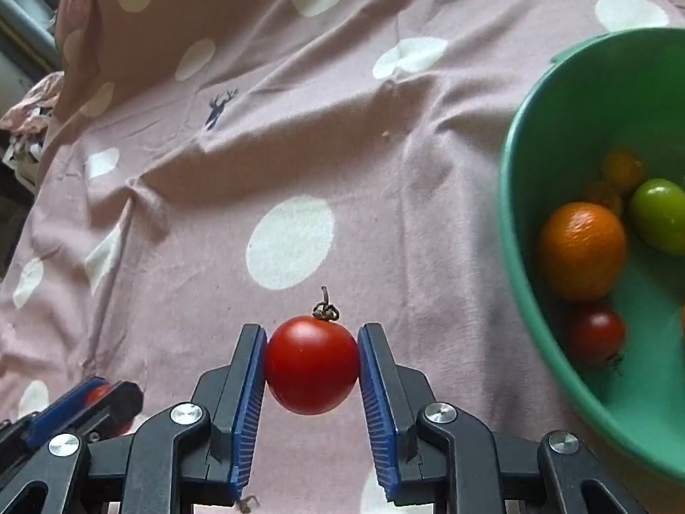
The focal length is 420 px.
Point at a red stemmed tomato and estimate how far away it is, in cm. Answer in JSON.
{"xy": [311, 362], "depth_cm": 10.9}
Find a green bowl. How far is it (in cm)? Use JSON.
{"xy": [529, 237], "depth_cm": 16.0}
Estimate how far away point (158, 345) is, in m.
0.288
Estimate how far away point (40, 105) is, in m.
0.664
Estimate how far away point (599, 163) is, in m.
0.181
